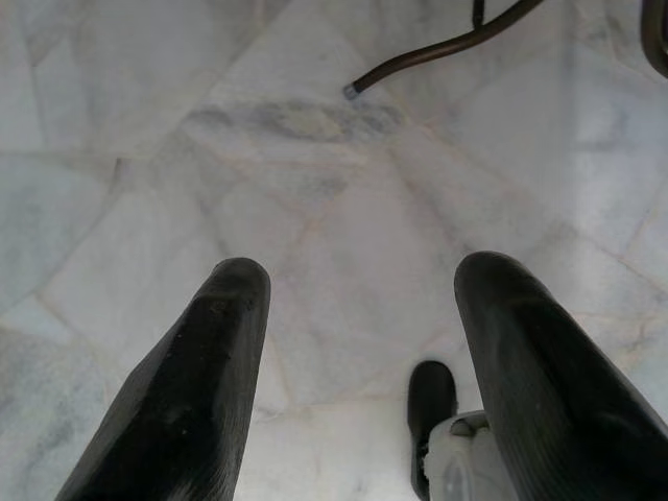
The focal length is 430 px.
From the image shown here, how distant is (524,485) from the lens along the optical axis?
68mm

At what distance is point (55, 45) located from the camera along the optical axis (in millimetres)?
854

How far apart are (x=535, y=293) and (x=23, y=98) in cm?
106.0

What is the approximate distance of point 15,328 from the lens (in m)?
0.72

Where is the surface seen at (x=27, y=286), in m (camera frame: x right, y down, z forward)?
(-0.544, 0.063, 0.736)

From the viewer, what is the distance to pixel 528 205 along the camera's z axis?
67.9 centimetres

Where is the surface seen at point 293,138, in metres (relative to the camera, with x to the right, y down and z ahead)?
(-0.078, -0.197, 0.742)

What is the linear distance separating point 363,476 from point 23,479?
53.8cm

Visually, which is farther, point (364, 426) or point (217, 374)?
point (364, 426)

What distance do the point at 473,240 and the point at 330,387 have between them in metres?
0.32

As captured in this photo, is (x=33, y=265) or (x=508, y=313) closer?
(x=508, y=313)

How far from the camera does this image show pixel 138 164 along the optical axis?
30.38 inches

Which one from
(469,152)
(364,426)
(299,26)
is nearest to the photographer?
(364,426)

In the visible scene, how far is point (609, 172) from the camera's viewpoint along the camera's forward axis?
67.9 cm

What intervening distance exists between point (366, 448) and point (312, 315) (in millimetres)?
213

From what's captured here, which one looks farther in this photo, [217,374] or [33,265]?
[33,265]

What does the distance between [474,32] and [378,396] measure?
0.55 m

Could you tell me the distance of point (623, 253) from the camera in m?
0.65

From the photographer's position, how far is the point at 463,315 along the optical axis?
10.0 cm

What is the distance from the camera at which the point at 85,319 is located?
712 mm

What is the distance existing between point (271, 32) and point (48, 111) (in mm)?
468

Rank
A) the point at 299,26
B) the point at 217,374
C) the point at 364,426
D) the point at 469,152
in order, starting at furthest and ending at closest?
the point at 299,26
the point at 469,152
the point at 364,426
the point at 217,374

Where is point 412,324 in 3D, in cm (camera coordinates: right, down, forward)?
(11.6, 11.4, 65.8)
